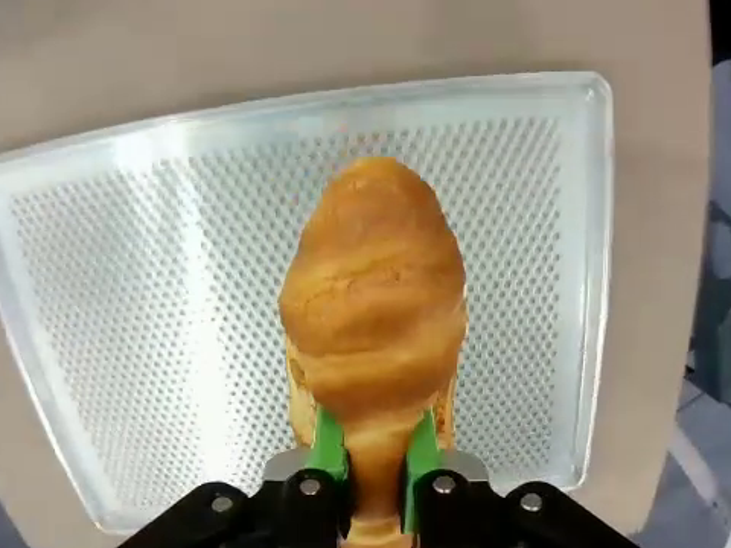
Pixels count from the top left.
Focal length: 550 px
Which one is more distant from the lens: the perforated silver tray located at 159,238 or the spot at 399,420?
=> The perforated silver tray located at 159,238.
Compare the spot at 264,405 with the spot at 351,410: which one is closer to the camera?
=> The spot at 351,410.
Give me the depth of the spot at 186,408.
=> 366 mm.
